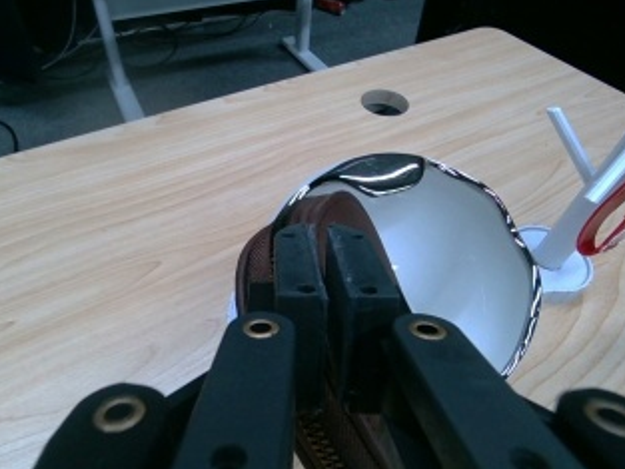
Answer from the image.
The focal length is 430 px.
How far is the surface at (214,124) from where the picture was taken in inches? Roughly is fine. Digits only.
16
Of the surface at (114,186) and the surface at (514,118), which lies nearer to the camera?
surface at (114,186)
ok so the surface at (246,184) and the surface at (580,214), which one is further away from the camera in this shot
surface at (246,184)
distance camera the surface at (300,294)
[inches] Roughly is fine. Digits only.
3
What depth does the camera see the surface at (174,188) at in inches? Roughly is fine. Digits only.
14
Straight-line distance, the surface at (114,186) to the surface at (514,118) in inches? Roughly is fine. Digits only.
15
